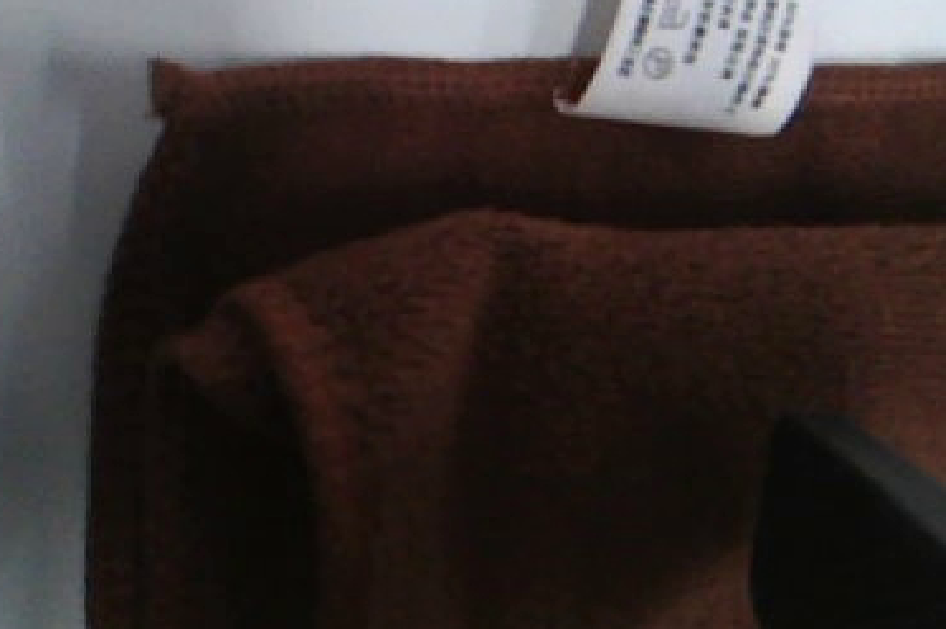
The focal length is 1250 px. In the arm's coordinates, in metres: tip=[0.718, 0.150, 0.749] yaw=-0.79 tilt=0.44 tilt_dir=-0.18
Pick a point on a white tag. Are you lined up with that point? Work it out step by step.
White tag: at (698, 6)
Going straight down, the gripper lands at: (362, 507)
Gap right in the image ~ 0.057 m
Gap up in the image ~ 0.050 m
Image right, in the arm's axes = (cos(yaw), sin(yaw)) = (cos(-0.79), sin(-0.79)) = (0.704, -0.710)
Image up, in the arm's axes = (-sin(yaw), cos(yaw)) = (0.710, 0.704)
Move = gap right * image right + gap up * image up = 0.057 * (0.704, -0.710) + 0.050 * (0.710, 0.704) = (0.076, -0.005) m
Goal = tip + move = (0.718, 0.150) + (0.076, -0.005) = (0.794, 0.145) m
Length of the move = sqrt(0.076**2 + (-0.005)**2) = 0.076 m
Lined up (within 0.02 m)? 0.076 >= 0.02, so no
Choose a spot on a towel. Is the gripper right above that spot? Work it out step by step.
Towel: at (622, 465)
Going straight down, the gripper lands at: (362, 507)
Gap right in the image ~ 0.026 m
Gap up in the image ~ 0.004 m
Image right, in the arm's axes = (cos(yaw), sin(yaw)) = (cos(-0.79), sin(-0.79)) = (0.704, -0.710)
Image up, in the arm's axes = (-sin(yaw), cos(yaw)) = (0.710, 0.704)
Move = gap right * image right + gap up * image up = 0.026 * (0.704, -0.710) + 0.004 * (0.710, 0.704) = (0.021, -0.016) m
Goal = tip + move = (0.718, 0.150) + (0.021, -0.016) = (0.739, 0.134) m
Length of the move = sqrt(0.021**2 + (-0.016)**2) = 0.026 m
Lined up (within 0.02 m)? 0.026 >= 0.02, so no
